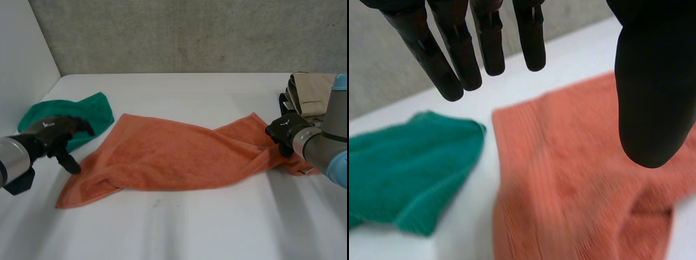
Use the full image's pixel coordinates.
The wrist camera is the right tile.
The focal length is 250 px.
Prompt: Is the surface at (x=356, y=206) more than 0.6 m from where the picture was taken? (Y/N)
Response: N

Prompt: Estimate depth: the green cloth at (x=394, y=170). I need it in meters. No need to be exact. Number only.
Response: 0.29

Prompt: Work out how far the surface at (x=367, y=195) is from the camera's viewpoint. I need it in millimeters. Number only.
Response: 269

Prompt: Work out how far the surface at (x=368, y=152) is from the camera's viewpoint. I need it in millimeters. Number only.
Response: 309

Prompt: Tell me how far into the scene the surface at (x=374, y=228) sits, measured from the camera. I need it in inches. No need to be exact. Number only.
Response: 11

